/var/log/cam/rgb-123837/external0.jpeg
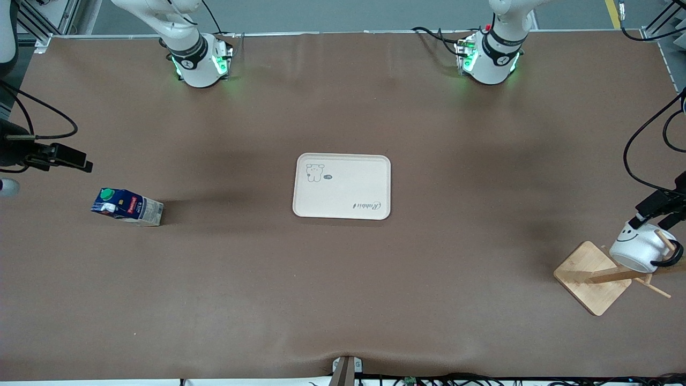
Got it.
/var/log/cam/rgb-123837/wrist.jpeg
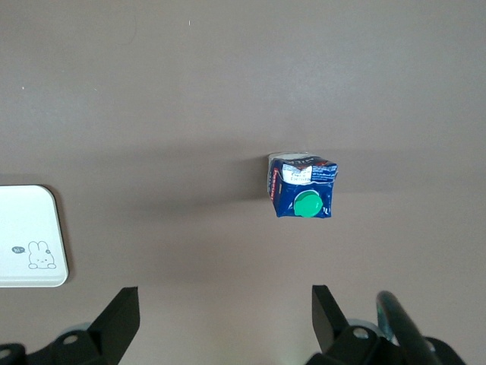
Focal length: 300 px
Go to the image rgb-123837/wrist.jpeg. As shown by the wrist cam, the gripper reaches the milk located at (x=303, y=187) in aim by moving up.
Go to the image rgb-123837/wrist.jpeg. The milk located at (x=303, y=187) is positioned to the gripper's right.
